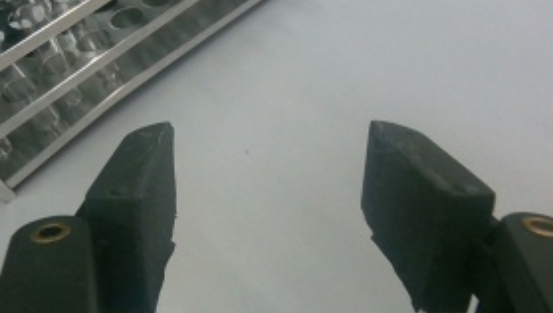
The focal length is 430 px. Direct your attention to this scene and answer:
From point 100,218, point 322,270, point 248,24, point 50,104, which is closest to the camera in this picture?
point 100,218

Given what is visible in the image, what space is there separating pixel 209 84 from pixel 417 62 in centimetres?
12.3

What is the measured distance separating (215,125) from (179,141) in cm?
2.2

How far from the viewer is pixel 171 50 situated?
25.5 centimetres

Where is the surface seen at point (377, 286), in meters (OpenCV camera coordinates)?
(0.042, 0.054, 0.183)

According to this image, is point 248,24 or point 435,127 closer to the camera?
point 435,127

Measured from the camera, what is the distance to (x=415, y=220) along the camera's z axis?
0.281 feet

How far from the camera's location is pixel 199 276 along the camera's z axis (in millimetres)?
188

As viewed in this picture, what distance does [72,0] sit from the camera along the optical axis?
19.4 cm

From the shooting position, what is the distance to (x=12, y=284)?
0.191 ft

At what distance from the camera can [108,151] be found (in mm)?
232

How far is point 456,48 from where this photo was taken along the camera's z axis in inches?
10.45

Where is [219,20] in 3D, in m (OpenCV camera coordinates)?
(-0.037, -0.087, 0.273)

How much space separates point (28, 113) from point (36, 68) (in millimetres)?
24

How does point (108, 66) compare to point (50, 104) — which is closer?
point (50, 104)

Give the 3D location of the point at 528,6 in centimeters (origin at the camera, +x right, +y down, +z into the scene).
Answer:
(15.7, -9.4, 28.4)

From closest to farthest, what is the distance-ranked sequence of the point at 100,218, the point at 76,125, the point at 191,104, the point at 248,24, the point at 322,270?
the point at 100,218
the point at 322,270
the point at 76,125
the point at 191,104
the point at 248,24

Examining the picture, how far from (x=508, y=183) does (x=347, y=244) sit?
0.08m

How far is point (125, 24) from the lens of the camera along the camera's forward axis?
22.9 cm

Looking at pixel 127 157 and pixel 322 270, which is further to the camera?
pixel 322 270

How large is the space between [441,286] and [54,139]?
20.8 cm

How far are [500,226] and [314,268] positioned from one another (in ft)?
0.40

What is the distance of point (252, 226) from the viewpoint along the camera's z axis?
0.661ft
